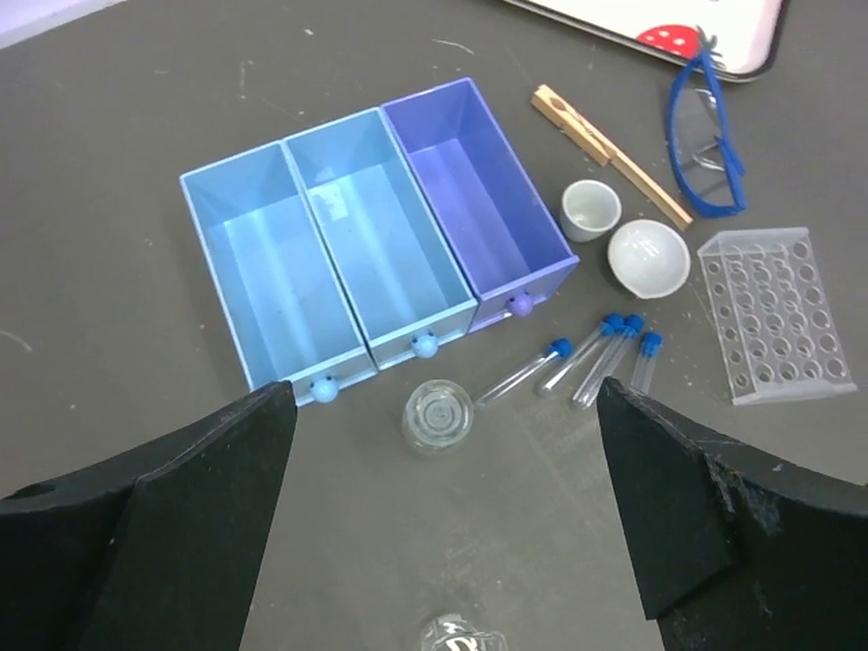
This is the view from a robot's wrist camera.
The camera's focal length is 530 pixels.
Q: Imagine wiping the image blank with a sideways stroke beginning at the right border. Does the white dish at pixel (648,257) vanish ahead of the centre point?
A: Yes
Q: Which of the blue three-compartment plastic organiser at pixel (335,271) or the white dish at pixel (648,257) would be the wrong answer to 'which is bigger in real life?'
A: The white dish
